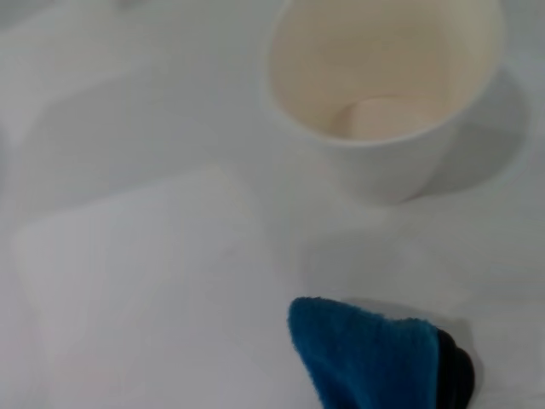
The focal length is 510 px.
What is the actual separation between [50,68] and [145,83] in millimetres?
69

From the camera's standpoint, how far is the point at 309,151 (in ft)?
0.874

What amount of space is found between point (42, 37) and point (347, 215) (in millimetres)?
236

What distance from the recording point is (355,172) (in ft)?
0.739

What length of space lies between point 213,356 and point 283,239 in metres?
0.065

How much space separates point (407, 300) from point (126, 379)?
0.450 ft

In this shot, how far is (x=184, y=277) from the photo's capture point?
259 millimetres

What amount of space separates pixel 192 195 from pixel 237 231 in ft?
0.109

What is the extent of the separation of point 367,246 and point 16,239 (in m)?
0.193

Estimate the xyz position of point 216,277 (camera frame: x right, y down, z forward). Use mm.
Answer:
(-30, 35, 255)

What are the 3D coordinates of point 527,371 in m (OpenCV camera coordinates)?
(0.100, 0.066, 0.208)

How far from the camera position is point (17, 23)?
347mm

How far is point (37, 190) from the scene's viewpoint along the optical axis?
29.7 centimetres

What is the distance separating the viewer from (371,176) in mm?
222

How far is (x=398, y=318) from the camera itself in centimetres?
22.8

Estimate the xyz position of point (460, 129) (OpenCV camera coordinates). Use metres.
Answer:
(0.087, -0.036, 0.249)

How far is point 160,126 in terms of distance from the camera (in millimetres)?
293

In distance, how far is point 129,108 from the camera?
0.303m
